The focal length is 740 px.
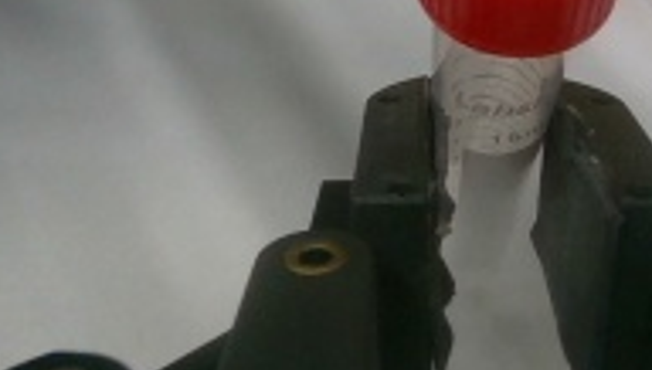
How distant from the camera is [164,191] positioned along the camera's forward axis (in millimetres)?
223

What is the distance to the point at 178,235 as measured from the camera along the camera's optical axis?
21.6cm

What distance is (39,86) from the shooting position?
247 millimetres

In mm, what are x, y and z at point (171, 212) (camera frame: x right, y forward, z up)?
(-43, 220, -7)

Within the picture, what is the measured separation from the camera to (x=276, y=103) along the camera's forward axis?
23.6 centimetres

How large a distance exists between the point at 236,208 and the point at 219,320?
33 mm

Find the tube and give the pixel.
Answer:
(497,62)

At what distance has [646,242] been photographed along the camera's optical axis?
0.233 ft

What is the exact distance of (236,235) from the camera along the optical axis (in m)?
0.214

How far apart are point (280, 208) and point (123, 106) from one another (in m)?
0.064

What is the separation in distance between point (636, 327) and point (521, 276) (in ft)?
0.416

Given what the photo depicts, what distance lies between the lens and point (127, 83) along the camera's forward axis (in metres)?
0.246

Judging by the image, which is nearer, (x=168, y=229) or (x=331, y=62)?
(x=168, y=229)

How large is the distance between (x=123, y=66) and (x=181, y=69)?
0.063 feet

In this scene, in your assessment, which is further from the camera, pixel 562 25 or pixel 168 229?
pixel 168 229

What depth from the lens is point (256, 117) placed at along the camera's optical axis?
0.234 meters

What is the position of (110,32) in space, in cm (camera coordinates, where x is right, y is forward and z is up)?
(-7.2, 25.7, 5.2)

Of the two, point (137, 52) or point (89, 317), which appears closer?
point (89, 317)
